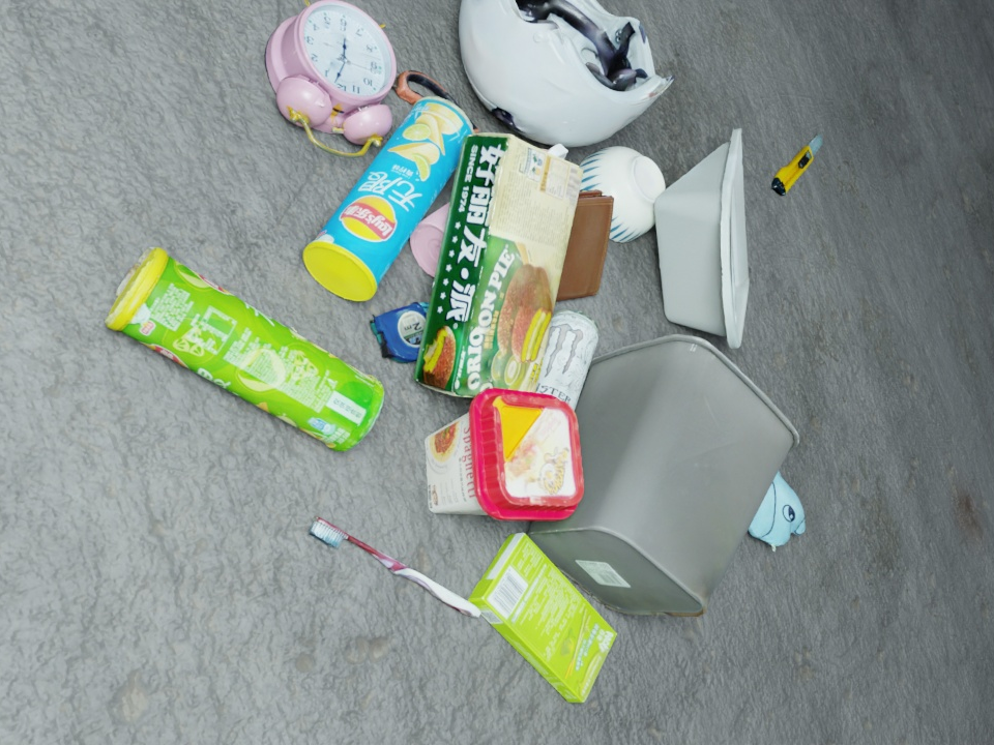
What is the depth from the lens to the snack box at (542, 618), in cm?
92.5
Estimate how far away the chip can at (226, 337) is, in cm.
76.4
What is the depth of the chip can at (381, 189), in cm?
88.9
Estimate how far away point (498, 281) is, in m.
0.87
